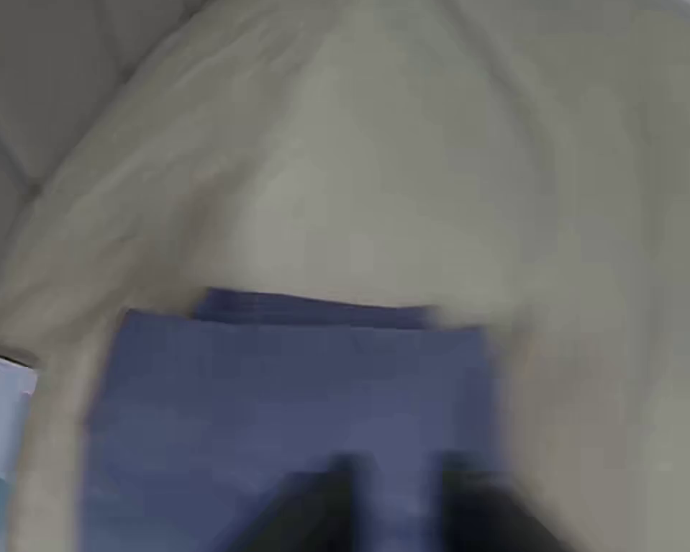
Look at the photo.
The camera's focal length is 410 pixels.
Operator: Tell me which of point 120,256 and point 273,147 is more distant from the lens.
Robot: point 273,147
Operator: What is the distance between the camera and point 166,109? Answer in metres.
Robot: roughly 0.327m
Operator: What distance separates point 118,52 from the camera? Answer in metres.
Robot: roughly 0.375m
